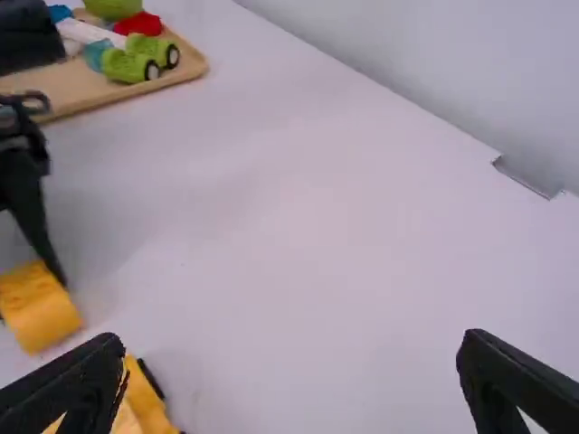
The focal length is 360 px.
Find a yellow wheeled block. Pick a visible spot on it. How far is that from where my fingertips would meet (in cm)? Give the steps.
Where the fingertips would meet: at (293, 351), depth: about 9.5 cm
Yellow wheeled block: at (39, 311), depth: about 20.9 cm
Forward = object depth - fingertip depth = 20.9 - 9.5 = 11.4 cm
Right of the fingertips: about -15.0 cm
Down from the fingertips: about 1.9 cm
Total distance = sqrt(forward^2 + right^2 + down^2) = sqrt(11.4^2 + (-15.0)^2 + 1.9^2) = 18.9 cm
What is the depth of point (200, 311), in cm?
24.2
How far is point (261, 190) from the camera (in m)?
0.32
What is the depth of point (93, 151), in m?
0.35
